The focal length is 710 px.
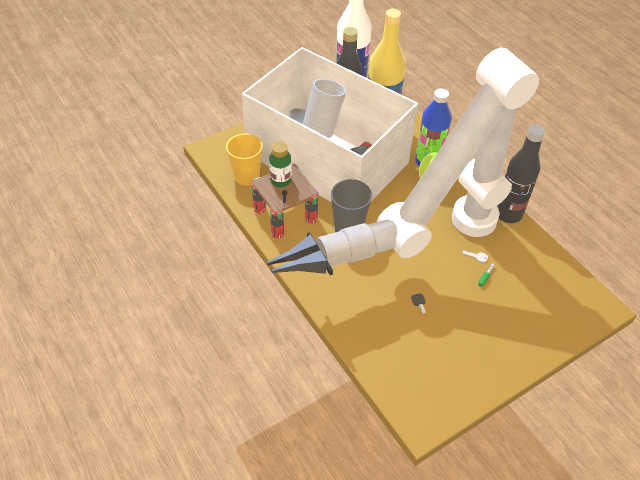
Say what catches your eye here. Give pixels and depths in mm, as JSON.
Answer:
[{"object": "cup", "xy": [244, 150], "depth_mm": 1513}, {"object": "bottle", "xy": [280, 165], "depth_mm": 1360}]

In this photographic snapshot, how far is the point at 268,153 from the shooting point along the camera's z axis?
5.001ft

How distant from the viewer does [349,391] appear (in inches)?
83.25

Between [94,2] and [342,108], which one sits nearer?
[342,108]

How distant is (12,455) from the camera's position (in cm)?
197.2

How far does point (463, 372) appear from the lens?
1.248m

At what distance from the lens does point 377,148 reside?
1378 mm

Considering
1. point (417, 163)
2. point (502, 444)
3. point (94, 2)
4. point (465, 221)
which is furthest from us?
point (94, 2)

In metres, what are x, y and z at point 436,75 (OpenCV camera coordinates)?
(0.502, -0.709, 3.059)

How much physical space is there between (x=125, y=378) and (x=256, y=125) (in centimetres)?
102.1

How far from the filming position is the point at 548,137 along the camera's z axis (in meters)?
2.828

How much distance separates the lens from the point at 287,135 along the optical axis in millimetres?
1440

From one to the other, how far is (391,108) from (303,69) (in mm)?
235

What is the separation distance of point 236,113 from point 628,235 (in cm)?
156.0

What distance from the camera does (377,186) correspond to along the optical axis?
1.483 metres

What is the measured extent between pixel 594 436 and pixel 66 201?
1918 mm

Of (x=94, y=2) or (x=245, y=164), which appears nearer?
(x=245, y=164)

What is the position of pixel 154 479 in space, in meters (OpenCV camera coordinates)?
(-0.452, 0.654, 1.938)
